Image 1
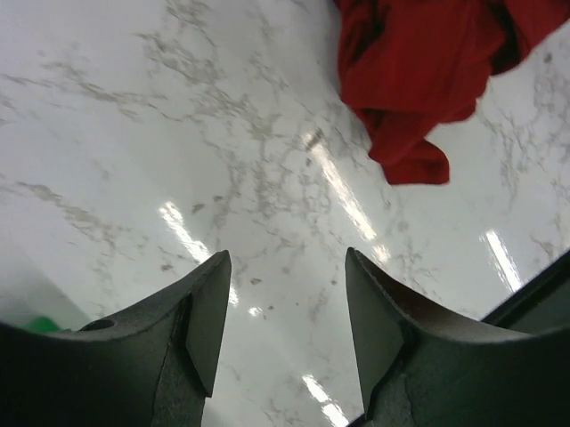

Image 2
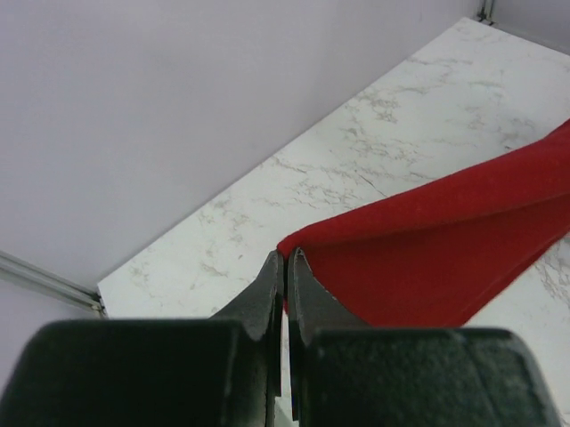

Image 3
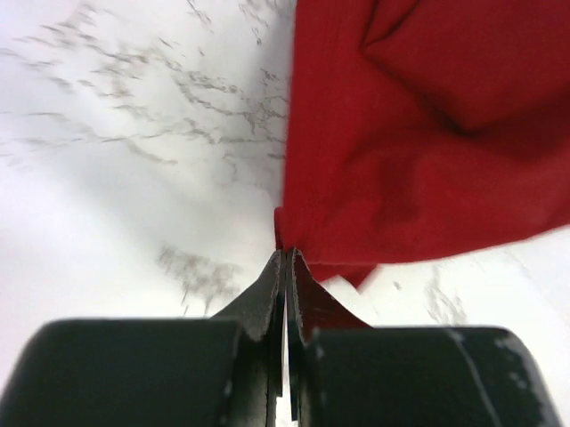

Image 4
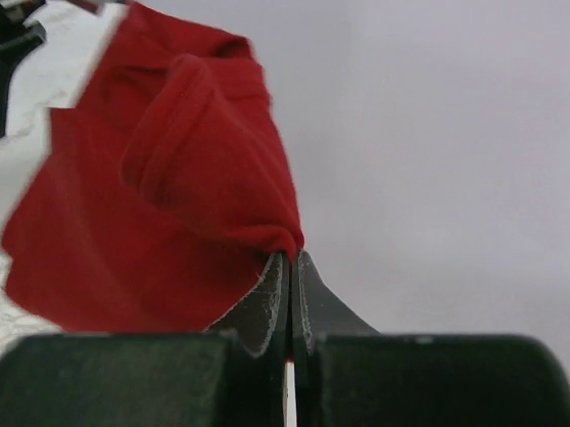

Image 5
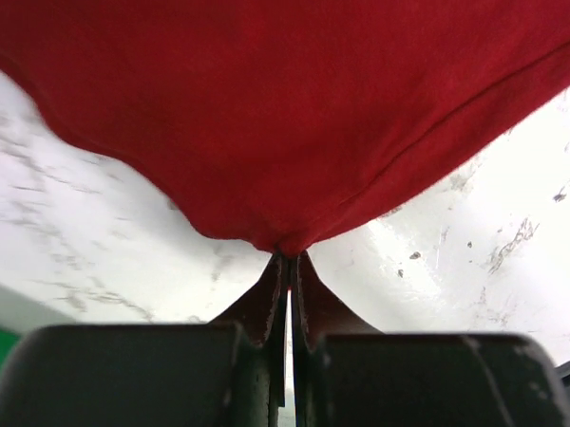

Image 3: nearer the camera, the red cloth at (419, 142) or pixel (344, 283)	the red cloth at (419, 142)
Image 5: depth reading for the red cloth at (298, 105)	13 centimetres
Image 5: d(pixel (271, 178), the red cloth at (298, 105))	3 centimetres
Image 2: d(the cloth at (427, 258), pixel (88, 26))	52 centimetres
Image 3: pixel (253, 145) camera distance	19 centimetres
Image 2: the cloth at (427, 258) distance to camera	17 centimetres
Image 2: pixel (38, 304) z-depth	62 centimetres
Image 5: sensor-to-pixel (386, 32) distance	12 centimetres
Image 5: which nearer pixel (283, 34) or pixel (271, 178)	pixel (283, 34)
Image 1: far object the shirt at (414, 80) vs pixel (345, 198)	pixel (345, 198)
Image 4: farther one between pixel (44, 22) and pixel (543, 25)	pixel (44, 22)
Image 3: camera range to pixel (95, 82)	17 centimetres
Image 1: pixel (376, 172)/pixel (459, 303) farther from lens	pixel (459, 303)
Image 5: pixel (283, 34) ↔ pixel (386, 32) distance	3 centimetres
